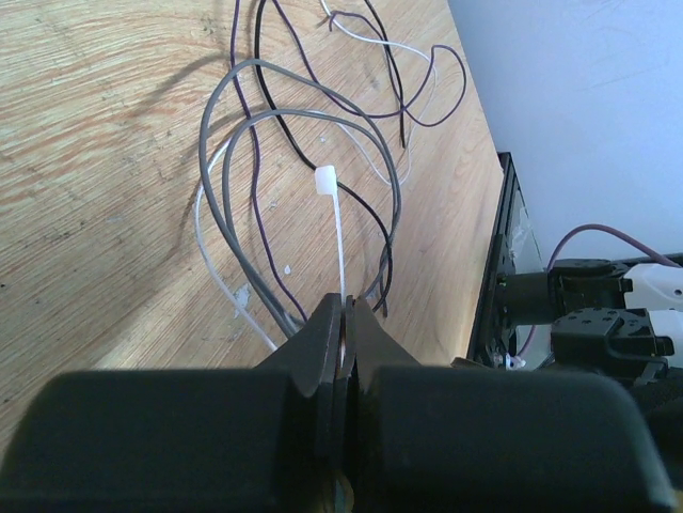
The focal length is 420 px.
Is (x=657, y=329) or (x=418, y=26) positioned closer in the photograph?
(x=657, y=329)

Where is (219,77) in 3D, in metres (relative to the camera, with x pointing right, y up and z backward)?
(-0.059, 0.087, -0.200)

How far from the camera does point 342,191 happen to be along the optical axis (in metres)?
0.275

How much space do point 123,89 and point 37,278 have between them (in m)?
0.078

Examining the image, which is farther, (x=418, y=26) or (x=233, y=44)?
(x=418, y=26)

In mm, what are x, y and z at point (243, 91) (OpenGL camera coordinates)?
(-50, 85, -213)

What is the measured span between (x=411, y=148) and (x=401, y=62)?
0.268ft

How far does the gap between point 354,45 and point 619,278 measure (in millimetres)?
331

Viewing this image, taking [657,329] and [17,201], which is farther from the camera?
[657,329]

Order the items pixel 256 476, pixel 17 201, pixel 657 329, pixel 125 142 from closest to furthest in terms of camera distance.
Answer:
pixel 256 476 → pixel 17 201 → pixel 125 142 → pixel 657 329

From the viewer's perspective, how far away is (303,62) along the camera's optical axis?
25.8 cm

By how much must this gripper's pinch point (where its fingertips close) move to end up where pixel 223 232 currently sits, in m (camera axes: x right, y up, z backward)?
(-0.045, 0.029, -0.030)

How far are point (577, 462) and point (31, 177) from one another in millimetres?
157

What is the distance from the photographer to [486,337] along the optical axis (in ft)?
1.464

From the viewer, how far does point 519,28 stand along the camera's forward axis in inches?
23.05

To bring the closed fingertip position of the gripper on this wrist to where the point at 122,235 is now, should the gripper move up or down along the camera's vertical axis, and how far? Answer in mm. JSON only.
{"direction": "up", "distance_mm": 26}

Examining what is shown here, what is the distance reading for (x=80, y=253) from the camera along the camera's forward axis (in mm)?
139

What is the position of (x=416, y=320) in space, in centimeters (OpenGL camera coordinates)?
(6.1, -5.0, -34.0)

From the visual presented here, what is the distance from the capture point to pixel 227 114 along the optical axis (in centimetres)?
20.2

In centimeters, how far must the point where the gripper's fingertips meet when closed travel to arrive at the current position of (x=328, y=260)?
10.4

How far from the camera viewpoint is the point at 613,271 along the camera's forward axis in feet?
1.373

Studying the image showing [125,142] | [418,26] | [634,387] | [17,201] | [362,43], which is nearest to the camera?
[17,201]

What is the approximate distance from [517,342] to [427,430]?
21.69 inches

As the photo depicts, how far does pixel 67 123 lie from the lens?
0.141 meters

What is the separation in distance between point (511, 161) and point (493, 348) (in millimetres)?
382

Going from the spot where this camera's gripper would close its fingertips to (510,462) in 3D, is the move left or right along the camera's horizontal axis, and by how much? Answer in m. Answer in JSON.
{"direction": "right", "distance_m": 0.018}

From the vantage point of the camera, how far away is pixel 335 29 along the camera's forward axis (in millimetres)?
295
